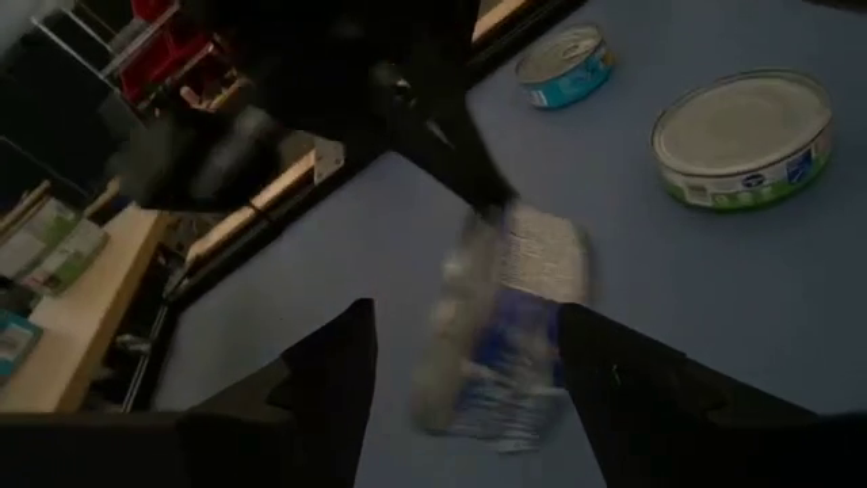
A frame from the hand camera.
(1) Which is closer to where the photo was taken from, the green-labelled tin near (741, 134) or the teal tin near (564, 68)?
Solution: Closer: the green-labelled tin
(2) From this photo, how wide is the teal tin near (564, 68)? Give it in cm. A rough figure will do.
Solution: The teal tin near (564, 68): about 8 centimetres.
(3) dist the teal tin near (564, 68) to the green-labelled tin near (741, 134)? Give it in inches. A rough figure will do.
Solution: I'd say 7 inches.
